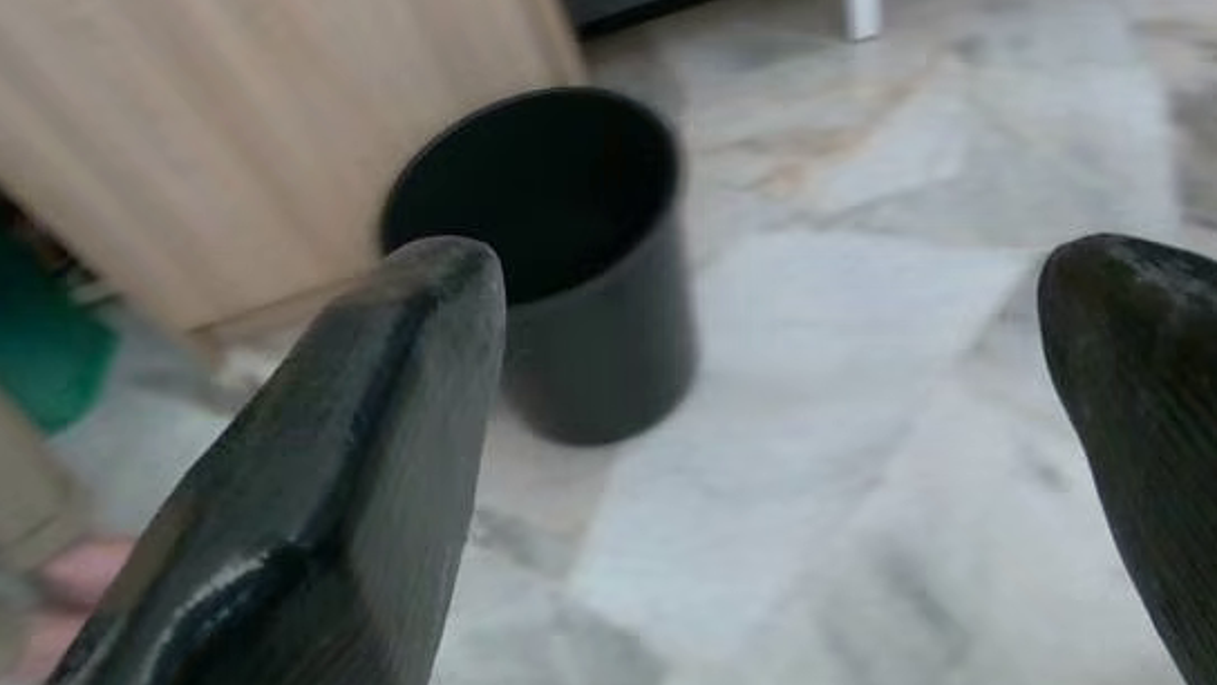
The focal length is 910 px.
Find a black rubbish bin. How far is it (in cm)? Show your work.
Pixel: (562, 177)
Edge pixels: (468, 117), (688, 382)
Apparent span = √((688 − 468)² + (382 − 117)²) = 344 px
Actual span ≈ 34.1 cm
Distance from the camera = focal length × actual span ÷ apparent span = 910 × 34.1 ÷ 344 = 90.2 cm
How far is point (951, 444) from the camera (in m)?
0.875
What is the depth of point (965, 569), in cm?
80.7
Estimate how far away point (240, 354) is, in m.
1.155
